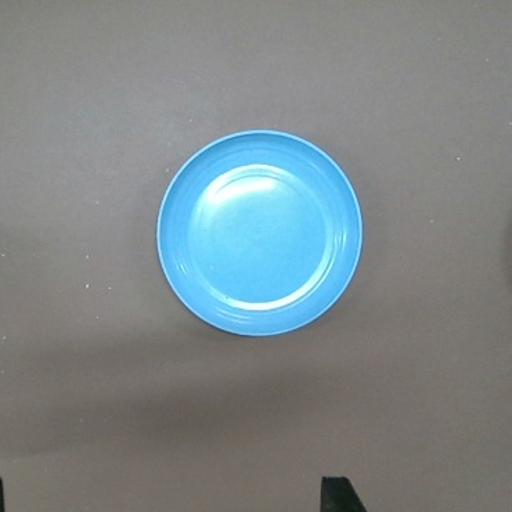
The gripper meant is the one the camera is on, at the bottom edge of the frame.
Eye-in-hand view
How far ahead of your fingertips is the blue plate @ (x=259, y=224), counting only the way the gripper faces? ~379 mm
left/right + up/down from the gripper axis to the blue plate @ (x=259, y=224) 70 mm to the right; 89 mm up
